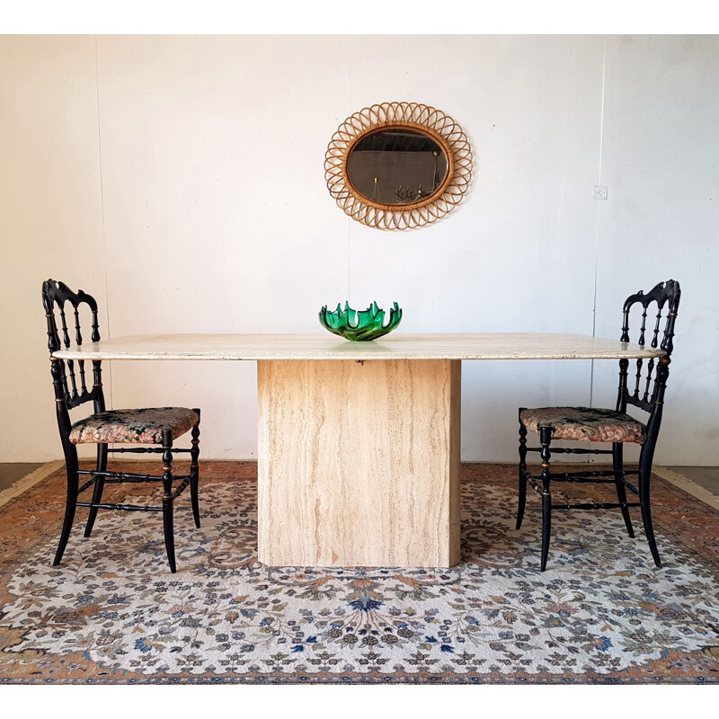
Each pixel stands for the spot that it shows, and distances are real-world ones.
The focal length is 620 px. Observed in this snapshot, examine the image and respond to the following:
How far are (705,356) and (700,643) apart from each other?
7.90 feet

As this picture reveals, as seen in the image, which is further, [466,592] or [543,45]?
[543,45]

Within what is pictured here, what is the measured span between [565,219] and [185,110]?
2.31 m

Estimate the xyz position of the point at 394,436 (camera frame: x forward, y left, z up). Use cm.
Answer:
(221, -12, -27)

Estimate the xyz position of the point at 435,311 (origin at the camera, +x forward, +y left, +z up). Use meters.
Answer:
(3.72, -0.45, 0.29)

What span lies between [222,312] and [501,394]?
1.76 meters

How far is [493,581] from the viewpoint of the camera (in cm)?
213

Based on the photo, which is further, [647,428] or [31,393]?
[31,393]

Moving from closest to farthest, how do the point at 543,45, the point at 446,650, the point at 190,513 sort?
the point at 446,650 → the point at 190,513 → the point at 543,45

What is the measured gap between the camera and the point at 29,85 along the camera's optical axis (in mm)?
3607

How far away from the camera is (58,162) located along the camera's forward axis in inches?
143

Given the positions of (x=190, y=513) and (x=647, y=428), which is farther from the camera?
(x=190, y=513)

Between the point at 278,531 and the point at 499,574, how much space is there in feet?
2.63

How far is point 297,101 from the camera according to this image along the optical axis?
3607mm

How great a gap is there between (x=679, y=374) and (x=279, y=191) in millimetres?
2619

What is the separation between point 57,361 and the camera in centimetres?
218

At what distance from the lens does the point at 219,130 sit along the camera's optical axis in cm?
363

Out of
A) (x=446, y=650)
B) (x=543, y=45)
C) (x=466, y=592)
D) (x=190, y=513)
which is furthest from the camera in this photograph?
(x=543, y=45)

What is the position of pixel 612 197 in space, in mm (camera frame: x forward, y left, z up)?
(3629, -1477, 947)

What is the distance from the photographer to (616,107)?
141 inches

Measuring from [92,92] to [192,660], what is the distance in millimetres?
3256

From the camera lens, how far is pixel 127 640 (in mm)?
1754

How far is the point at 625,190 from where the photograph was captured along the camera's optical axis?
363 centimetres
